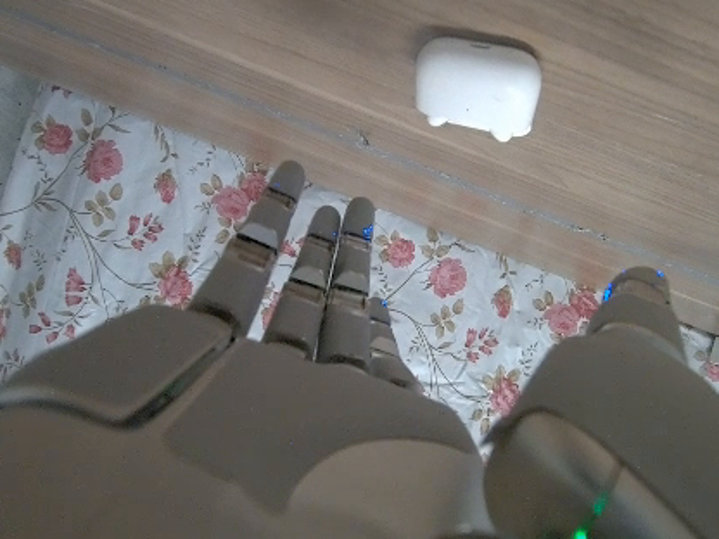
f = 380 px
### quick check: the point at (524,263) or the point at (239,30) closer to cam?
When the point at (524,263) and the point at (239,30) are compared by distance to the camera, the closer is the point at (239,30).

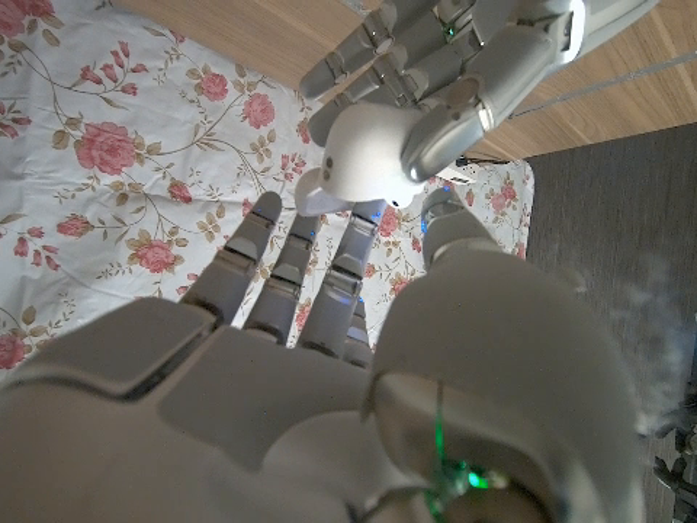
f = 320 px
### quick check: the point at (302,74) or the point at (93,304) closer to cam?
When the point at (302,74) and the point at (93,304) are compared by distance to the camera, the closer is the point at (93,304).

